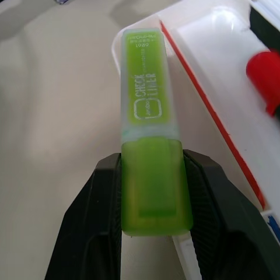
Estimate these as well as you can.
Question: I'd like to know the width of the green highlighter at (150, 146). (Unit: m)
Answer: 0.023 m

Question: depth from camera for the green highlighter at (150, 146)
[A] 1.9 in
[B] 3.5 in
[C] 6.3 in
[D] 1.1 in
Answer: B

